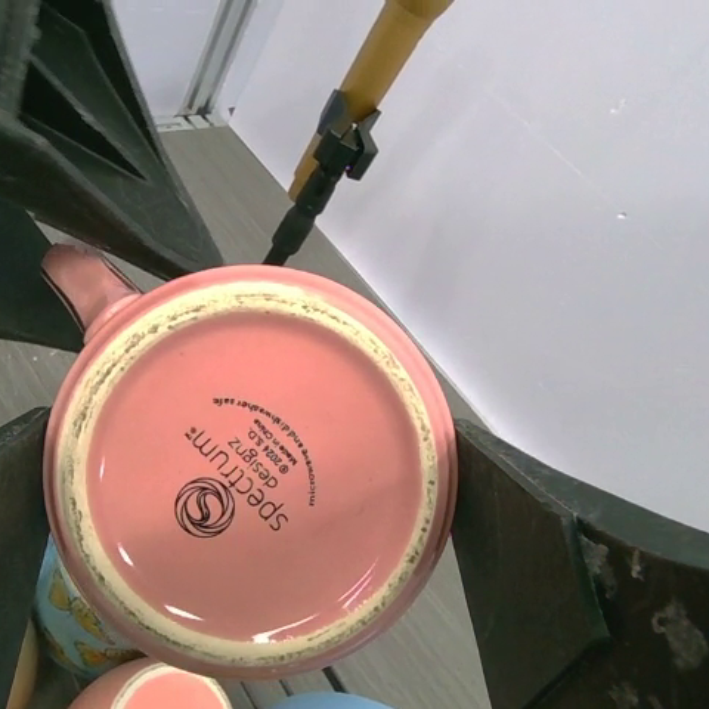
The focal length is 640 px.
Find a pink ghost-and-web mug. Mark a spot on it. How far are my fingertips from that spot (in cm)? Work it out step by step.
Where the fingertips would meet: pixel (248, 429), depth ≈ 14.9 cm
Pink ghost-and-web mug: pixel (251, 473), depth ≈ 11.8 cm
Ahead = object depth - fingertip depth = 11.8 - 14.9 = -3.1 cm
Right of the fingertips ≈ 0.1 cm
Down from the fingertips ≈ 0.5 cm
Straight-line distance = sqrt(ahead^2 + right^2 + down^2) = sqrt((-3.1)^2 + 0.1^2 + 0.5^2) = 3.1 cm
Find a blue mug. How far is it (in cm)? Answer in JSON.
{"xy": [86, 646], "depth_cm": 31.3}
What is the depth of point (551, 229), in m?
0.593
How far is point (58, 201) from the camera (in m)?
0.150
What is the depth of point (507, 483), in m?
0.109
